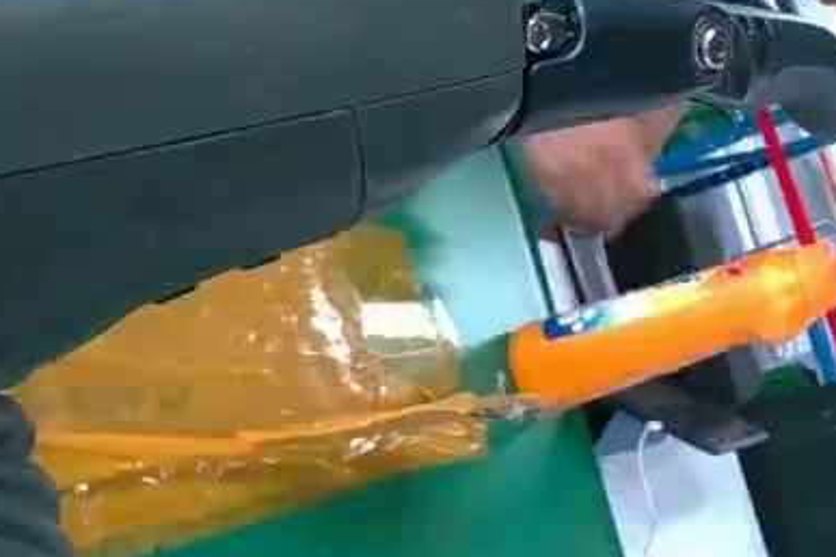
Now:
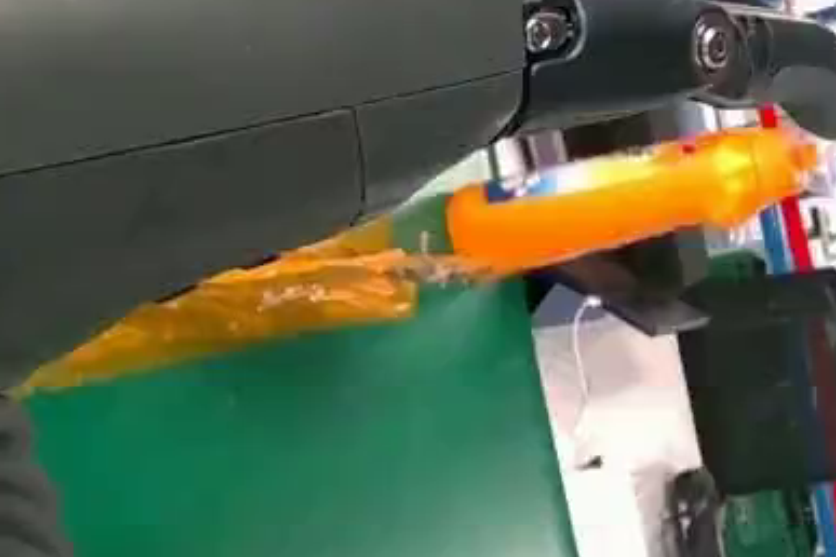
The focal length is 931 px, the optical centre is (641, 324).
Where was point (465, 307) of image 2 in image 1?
[533, 442]
